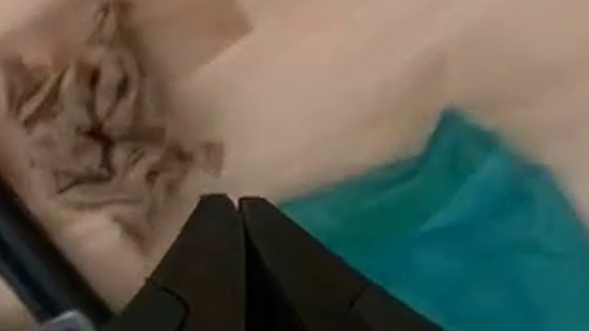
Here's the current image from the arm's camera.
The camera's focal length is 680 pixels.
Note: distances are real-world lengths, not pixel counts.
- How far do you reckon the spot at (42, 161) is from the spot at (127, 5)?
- 6.9 centimetres
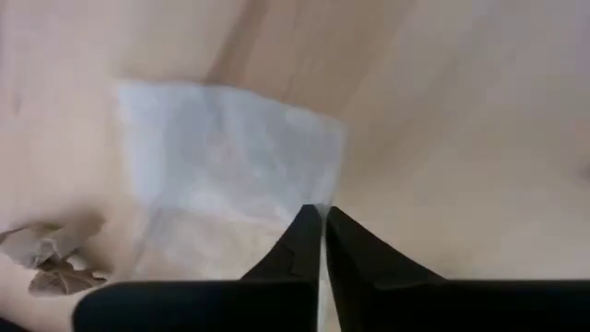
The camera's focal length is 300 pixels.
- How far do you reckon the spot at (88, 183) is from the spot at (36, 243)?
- 4.8 centimetres
